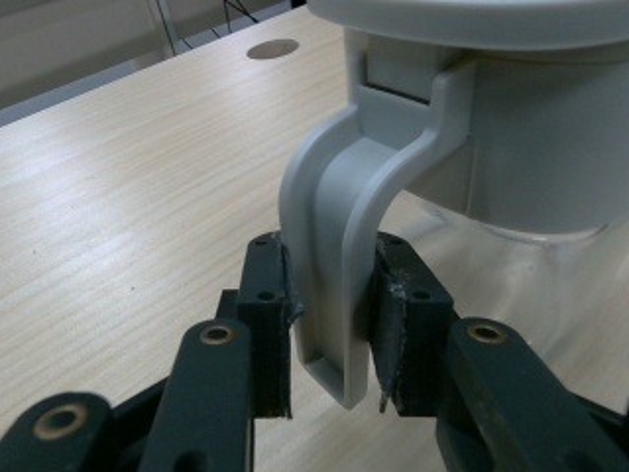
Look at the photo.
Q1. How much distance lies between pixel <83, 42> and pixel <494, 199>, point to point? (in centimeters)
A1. 152.8 centimeters

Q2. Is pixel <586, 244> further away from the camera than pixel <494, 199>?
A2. yes

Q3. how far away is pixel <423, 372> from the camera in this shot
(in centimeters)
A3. 7.9 centimeters

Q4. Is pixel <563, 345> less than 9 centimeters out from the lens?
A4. no

